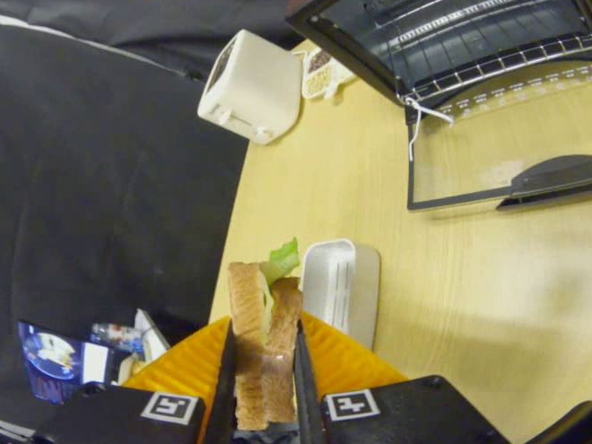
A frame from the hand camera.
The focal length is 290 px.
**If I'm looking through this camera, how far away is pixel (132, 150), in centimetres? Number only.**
77.3

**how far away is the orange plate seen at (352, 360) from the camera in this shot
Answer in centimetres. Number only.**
9.8

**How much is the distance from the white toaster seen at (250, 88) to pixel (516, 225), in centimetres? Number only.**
43.8

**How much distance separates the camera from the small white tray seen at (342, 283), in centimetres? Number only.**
35.5

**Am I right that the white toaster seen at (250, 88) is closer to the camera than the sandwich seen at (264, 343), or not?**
no

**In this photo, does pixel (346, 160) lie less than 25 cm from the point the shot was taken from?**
no

